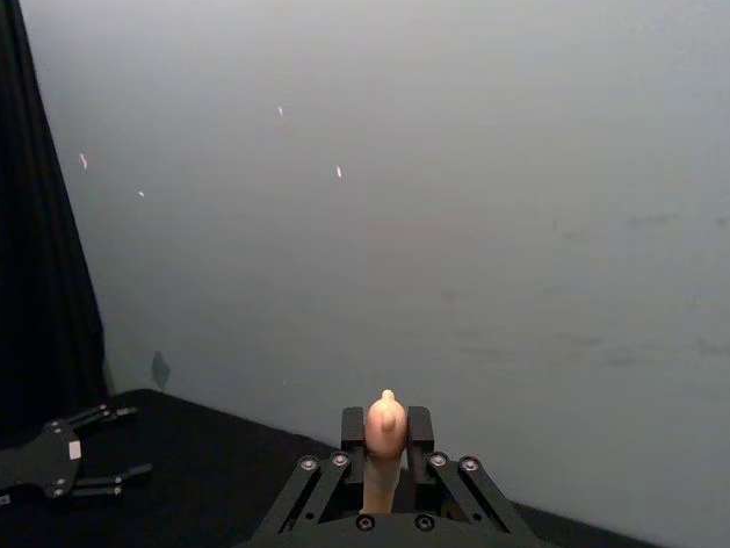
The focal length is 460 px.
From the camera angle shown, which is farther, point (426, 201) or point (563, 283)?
point (426, 201)

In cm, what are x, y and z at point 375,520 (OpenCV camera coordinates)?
(0.2, 5.4, 9.9)

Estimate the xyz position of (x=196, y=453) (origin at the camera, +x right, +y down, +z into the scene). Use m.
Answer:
(-0.232, 0.247, 0.624)

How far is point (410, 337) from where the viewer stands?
0.511 m

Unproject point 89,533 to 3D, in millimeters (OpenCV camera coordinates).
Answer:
(-300, 283, 492)

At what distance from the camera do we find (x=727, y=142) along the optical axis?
323 millimetres

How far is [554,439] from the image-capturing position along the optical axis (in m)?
0.438

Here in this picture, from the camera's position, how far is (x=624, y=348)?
38.7 cm

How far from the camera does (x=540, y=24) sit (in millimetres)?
378

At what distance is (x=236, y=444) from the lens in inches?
25.10

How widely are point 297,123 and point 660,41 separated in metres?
0.365

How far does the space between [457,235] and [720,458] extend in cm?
28.3

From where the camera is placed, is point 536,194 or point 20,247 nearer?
point 536,194

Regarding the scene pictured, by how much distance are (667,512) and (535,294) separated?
0.713 ft

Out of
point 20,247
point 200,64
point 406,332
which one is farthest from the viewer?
point 20,247

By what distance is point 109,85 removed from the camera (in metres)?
0.757

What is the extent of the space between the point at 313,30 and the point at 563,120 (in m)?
0.292

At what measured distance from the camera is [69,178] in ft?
2.965

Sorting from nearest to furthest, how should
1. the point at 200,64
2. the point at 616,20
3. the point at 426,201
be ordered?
1. the point at 616,20
2. the point at 426,201
3. the point at 200,64

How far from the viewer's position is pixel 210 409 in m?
0.757

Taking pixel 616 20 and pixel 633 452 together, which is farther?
pixel 633 452

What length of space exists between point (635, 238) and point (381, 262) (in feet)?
0.817

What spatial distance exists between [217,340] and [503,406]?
1.500 feet
